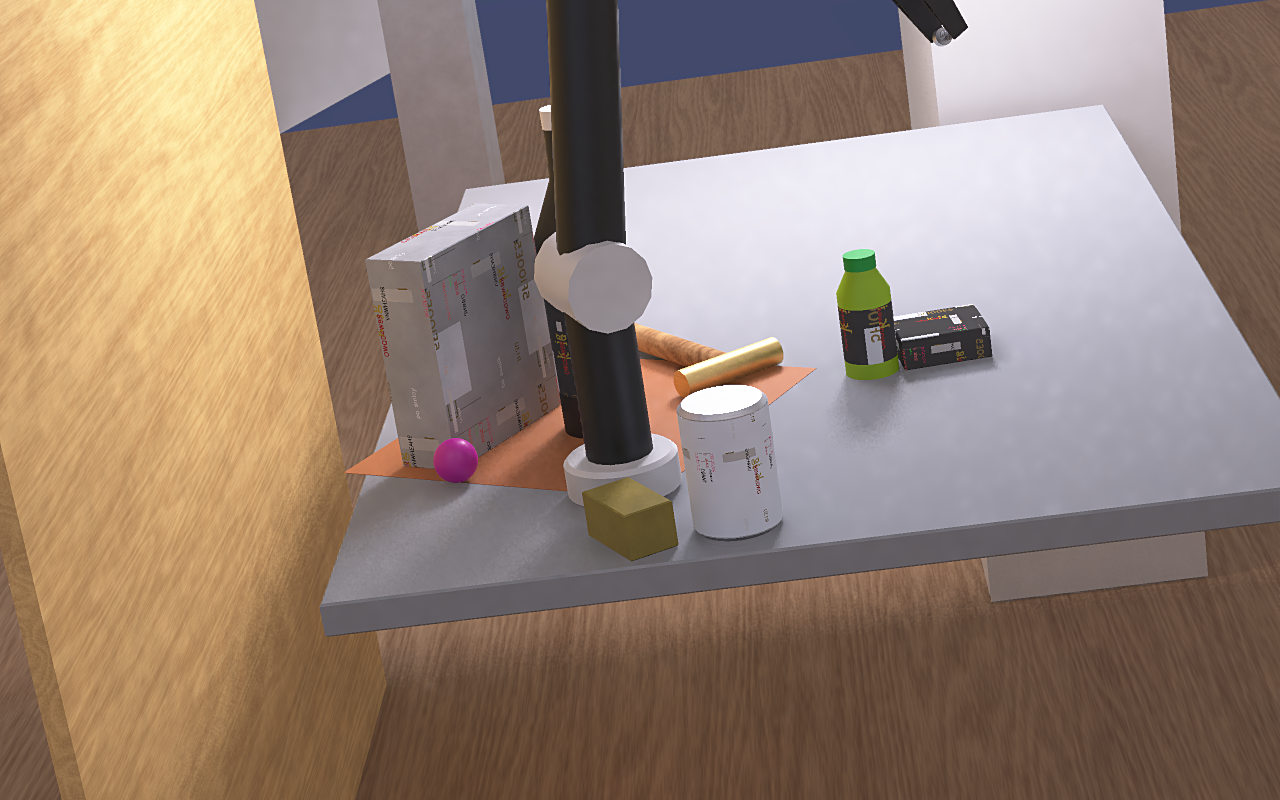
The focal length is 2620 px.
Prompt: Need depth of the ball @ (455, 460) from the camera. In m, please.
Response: 2.31 meters

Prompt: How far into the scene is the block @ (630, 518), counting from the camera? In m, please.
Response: 2.09 meters

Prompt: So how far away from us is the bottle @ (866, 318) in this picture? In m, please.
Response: 2.41 meters

